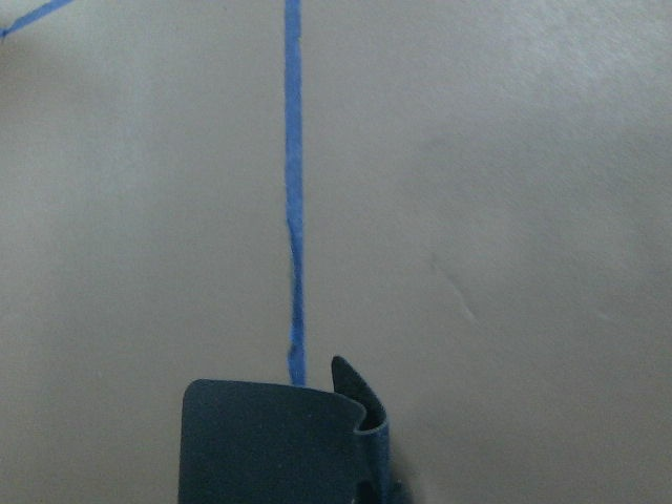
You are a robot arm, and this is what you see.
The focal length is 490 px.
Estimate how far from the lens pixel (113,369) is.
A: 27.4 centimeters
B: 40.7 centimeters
A

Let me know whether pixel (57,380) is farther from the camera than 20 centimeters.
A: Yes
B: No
A

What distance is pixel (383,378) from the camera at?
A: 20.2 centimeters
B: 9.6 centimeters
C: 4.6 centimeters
A

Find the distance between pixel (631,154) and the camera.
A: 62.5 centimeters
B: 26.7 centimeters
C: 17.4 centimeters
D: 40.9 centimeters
C

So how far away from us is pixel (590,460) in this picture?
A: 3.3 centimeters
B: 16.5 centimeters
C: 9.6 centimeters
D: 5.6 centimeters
B

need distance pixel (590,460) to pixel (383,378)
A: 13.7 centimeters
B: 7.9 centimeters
B

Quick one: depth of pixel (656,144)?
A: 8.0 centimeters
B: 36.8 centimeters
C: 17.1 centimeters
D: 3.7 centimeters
C

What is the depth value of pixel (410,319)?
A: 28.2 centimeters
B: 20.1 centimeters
B

